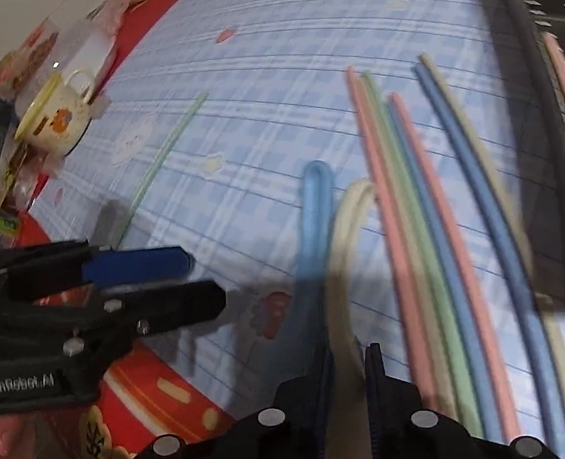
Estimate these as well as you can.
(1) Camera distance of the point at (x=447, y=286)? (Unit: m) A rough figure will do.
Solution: Maybe 0.13m.
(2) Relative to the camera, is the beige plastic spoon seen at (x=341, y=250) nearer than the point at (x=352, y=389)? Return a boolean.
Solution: false
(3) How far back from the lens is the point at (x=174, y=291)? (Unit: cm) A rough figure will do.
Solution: Around 13cm.
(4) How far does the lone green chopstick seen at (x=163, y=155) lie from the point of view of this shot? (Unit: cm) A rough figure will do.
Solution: It's 27cm away.
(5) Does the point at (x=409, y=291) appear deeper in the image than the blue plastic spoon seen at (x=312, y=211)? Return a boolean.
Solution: false
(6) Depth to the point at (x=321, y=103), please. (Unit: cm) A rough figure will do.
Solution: Somewhere near 21cm.
